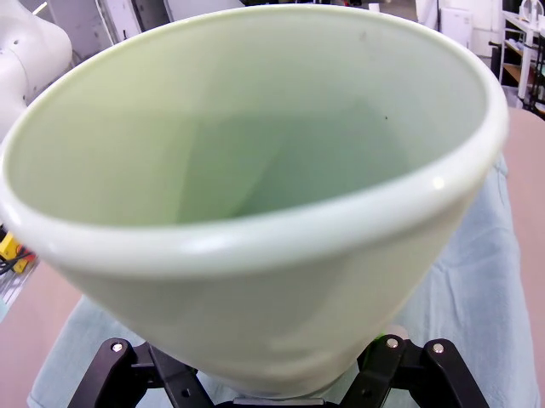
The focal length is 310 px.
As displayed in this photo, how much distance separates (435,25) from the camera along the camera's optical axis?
8.585 feet

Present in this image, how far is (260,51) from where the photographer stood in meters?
0.104

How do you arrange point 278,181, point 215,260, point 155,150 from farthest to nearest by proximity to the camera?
point 278,181 → point 155,150 → point 215,260

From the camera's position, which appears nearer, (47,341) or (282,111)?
(282,111)

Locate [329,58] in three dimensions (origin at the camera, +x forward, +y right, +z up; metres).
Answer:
(0.099, 0.018, 0.054)

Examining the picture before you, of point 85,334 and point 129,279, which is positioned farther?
point 85,334

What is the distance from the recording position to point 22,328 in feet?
0.723

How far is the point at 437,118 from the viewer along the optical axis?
0.076 meters

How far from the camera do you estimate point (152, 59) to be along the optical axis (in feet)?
0.311

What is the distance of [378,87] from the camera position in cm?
9.4

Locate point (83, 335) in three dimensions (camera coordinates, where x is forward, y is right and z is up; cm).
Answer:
(18.7, -14.5, -9.3)

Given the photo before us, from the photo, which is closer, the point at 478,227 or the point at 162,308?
the point at 162,308

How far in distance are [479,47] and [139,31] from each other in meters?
4.623

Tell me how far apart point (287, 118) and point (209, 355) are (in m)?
0.089

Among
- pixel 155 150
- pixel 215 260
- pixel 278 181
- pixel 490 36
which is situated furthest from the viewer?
pixel 490 36

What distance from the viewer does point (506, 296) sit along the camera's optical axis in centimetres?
15.1

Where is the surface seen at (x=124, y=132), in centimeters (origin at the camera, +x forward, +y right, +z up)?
(9.5, -5.2, 2.7)

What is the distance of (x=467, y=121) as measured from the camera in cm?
6.2

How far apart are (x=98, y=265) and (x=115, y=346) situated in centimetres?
6.9

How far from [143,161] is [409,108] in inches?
3.62

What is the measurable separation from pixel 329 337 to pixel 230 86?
93mm

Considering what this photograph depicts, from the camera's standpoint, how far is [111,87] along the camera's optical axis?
88 millimetres

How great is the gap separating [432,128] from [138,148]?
0.096 meters
